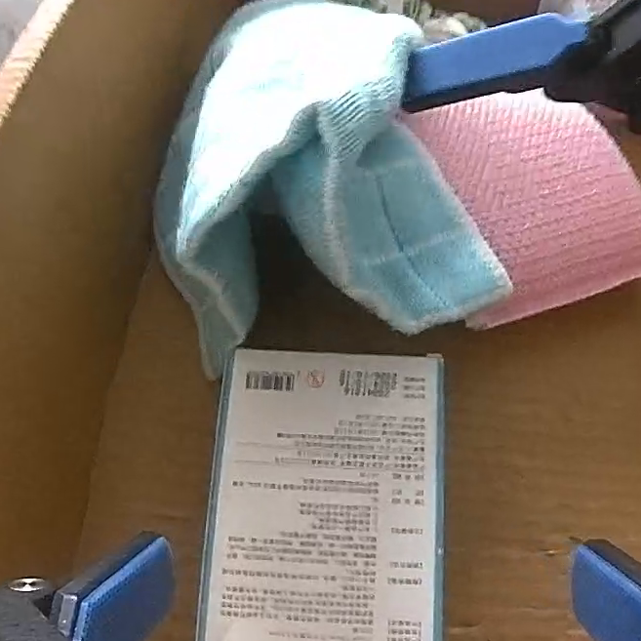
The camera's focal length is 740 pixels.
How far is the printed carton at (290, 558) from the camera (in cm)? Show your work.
Actual span ≈ 6.6 cm
Endpoints: (203, 555), (443, 565)
Apparent span = √((443 − 203)² + (565 − 555)²) = 240 px
Depth = focal length × actual span ÷ apparent span = 740 × 6.6 ÷ 240 = 20.4 cm
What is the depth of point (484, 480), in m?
0.23
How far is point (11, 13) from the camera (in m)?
0.88
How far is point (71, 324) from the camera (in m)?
0.21
